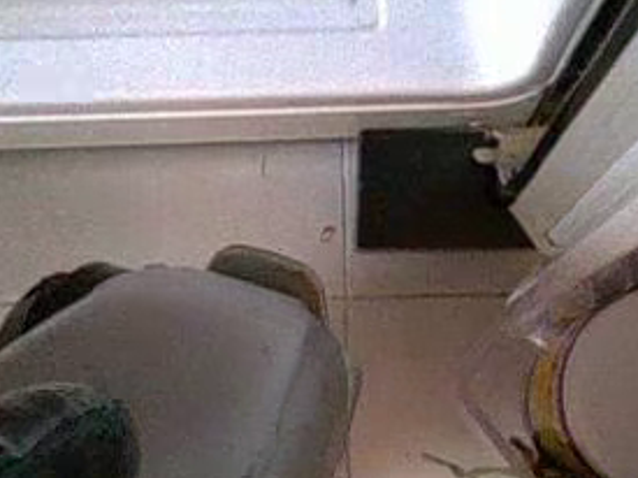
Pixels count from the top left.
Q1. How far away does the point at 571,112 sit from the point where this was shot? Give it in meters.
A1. 0.368 m

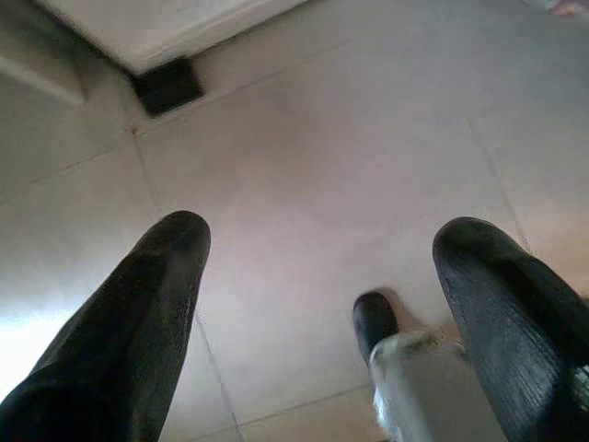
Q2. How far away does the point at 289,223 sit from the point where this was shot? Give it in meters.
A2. 0.681 m

